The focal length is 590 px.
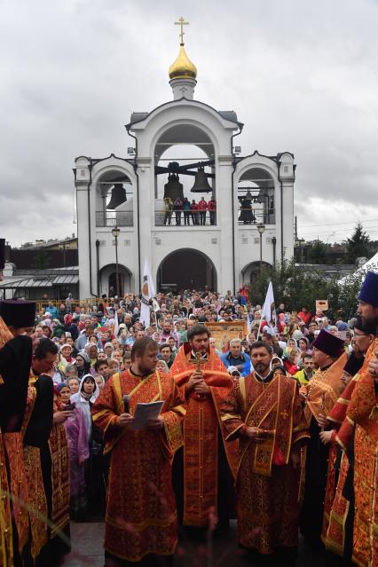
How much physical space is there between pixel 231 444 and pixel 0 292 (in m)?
32.1

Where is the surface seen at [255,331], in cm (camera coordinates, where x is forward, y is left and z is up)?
(1442, -163, -118)

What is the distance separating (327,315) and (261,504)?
14.2 m

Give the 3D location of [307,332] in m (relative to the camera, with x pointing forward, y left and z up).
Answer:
(13.89, -2.81, -1.16)

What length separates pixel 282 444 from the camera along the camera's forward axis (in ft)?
16.2

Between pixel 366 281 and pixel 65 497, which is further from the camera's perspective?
pixel 65 497

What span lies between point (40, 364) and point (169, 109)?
2854cm

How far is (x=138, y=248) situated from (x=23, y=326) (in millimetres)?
27788

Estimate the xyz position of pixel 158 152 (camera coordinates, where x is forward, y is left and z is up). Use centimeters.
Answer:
(3353, 175, 752)

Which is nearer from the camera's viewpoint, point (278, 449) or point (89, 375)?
point (278, 449)

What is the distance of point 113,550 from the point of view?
466 centimetres

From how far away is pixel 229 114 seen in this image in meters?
34.2

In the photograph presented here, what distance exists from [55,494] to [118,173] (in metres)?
29.3

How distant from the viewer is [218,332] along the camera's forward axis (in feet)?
39.3

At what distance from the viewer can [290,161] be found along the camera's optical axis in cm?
3189

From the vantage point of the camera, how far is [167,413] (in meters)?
4.80

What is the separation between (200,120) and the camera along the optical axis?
3155cm

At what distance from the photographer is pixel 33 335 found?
4.18 m

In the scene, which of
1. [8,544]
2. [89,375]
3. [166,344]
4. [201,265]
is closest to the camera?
[8,544]

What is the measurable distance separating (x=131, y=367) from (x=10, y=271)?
3582 cm

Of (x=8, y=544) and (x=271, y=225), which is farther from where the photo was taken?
(x=271, y=225)

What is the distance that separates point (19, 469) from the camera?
364 centimetres

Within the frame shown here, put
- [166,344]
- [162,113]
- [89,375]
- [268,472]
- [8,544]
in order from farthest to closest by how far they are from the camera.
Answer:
[162,113], [166,344], [89,375], [268,472], [8,544]
